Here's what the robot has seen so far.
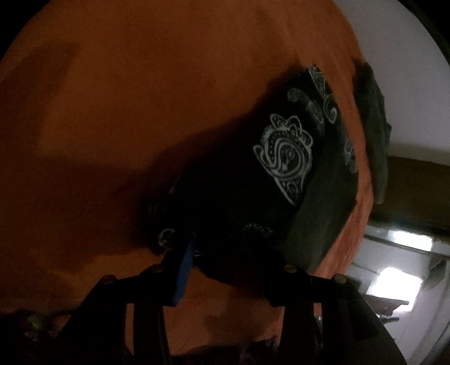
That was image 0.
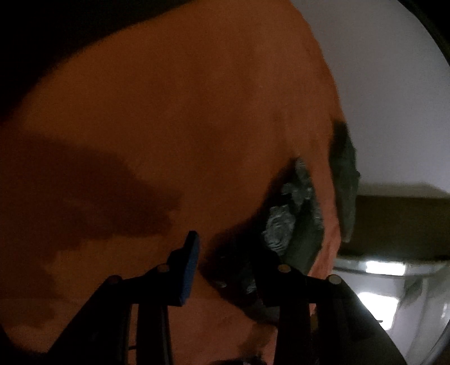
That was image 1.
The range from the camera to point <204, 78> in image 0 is 107 mm.
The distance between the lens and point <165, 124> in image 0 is 101 mm.
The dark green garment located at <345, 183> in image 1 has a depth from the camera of 525 mm.
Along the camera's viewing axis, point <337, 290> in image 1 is 62 mm out.
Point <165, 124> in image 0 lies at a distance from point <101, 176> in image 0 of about 52 mm.
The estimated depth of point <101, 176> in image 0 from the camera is 85 mm.
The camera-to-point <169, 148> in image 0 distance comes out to 107 mm.
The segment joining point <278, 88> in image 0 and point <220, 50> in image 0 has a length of 75 mm.
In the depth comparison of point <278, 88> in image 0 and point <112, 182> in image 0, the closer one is point <112, 182> in image 0.
